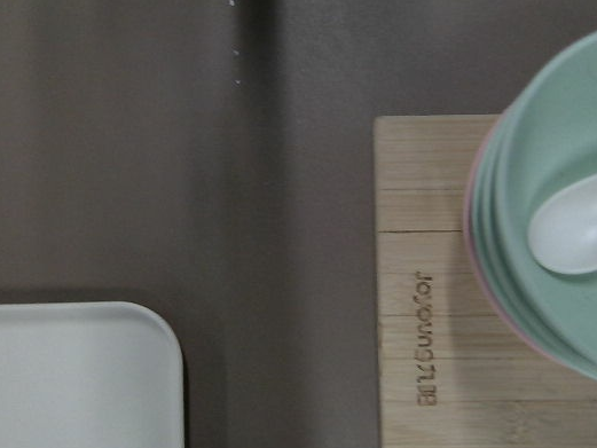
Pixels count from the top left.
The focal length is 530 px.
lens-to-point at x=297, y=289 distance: 0.298 m
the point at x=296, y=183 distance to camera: 0.302 m
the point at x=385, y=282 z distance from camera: 0.261 m
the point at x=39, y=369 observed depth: 0.290 m
